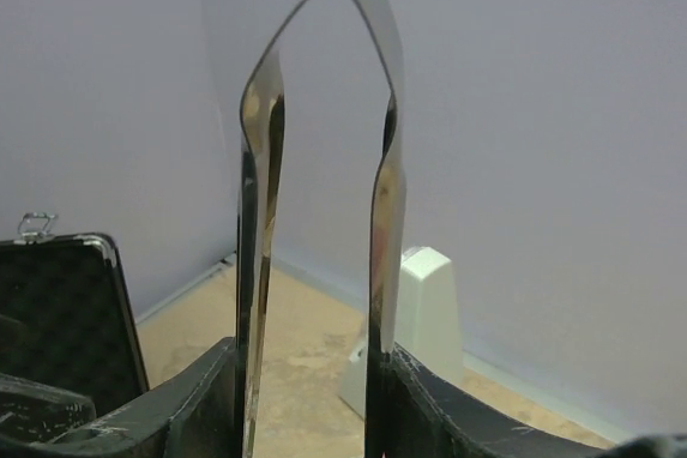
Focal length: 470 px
Q: What is the Euclidean distance from the gripper fingertips to the black case seen at x=59, y=284? Answer in a sentence.
A: Distance is 32.7 centimeters.
